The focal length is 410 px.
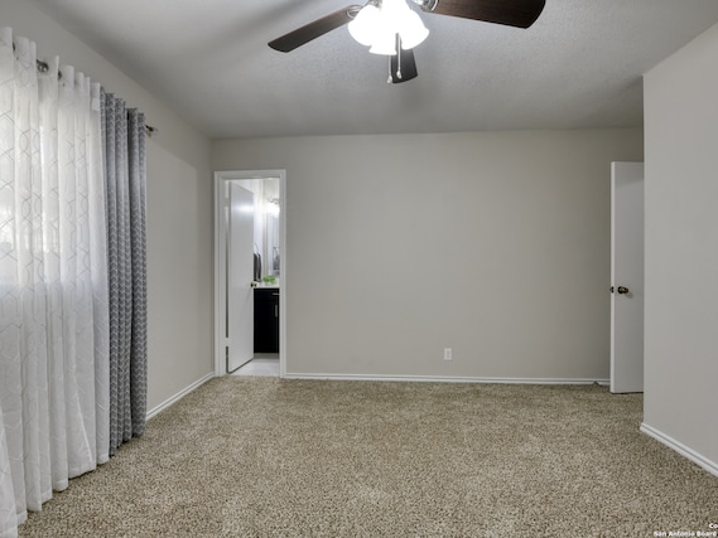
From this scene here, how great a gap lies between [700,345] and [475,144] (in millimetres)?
2405

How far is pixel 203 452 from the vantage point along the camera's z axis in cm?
238

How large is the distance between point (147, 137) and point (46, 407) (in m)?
1.91

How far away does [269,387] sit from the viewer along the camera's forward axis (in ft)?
12.1

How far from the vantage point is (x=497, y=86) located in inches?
113

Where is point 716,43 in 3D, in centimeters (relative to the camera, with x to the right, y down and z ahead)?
(190, -120, 215)

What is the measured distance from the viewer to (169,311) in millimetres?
3228

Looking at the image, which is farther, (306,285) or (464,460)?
(306,285)

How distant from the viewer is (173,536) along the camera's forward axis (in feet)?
5.42

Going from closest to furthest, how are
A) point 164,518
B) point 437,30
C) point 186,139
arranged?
point 164,518 < point 437,30 < point 186,139

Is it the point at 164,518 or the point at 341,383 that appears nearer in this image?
the point at 164,518

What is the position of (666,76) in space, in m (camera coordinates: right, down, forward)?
(1.90, -1.19, 2.50)

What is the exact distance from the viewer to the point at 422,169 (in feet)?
12.8

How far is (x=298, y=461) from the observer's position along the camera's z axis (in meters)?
2.27

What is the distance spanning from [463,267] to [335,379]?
1648mm

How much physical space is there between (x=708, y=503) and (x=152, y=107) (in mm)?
4035

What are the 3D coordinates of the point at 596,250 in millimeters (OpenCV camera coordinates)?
(2219, -177, 3793)

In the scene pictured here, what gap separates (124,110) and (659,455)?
3.80 meters

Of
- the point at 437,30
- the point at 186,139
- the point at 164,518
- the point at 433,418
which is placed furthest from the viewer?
the point at 186,139

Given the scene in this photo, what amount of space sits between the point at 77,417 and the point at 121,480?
0.39 m

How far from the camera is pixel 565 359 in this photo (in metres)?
3.82

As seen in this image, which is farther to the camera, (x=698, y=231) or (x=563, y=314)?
(x=563, y=314)

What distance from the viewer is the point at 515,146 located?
3817 mm
